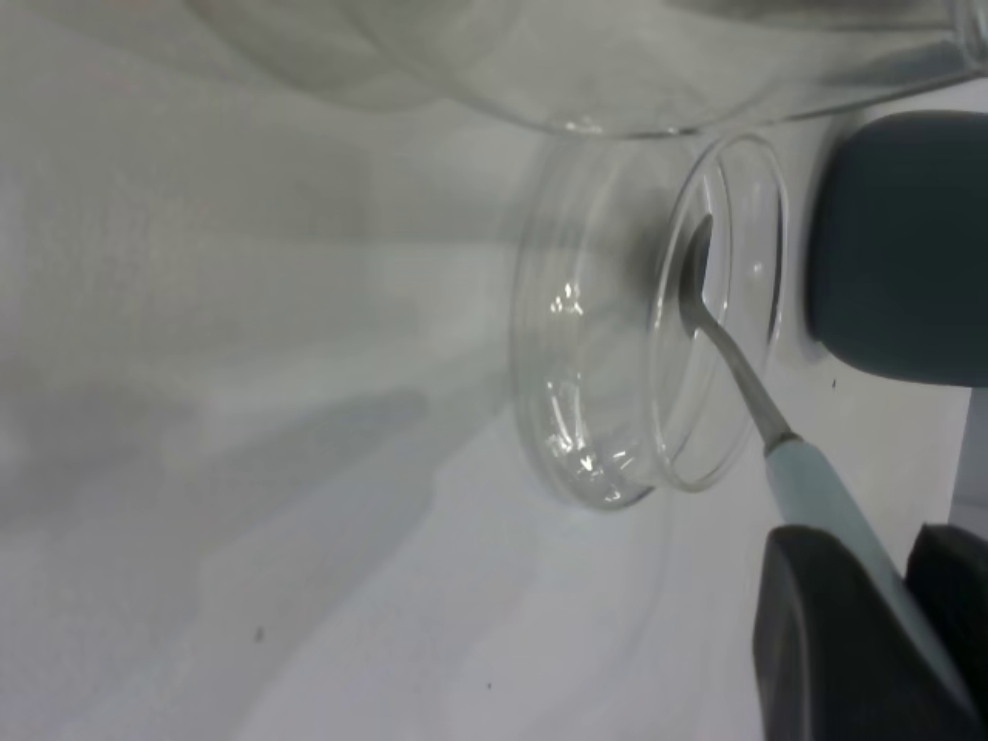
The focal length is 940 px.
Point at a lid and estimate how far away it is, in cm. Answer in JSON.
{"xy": [602, 450], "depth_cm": 22.8}
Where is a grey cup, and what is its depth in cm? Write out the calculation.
Pixel: (902, 246)
Endpoints: (896, 115), (896, 378)
Size in pixels = 378 − 115 = 263 px
True size ≈ 9.1 cm
Distance from the camera = focal length × true size / size in pixels = 940 × 9.1 / 263 = 32.5 cm
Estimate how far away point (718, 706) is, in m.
0.346
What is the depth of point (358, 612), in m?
0.162
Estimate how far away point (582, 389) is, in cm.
21.3
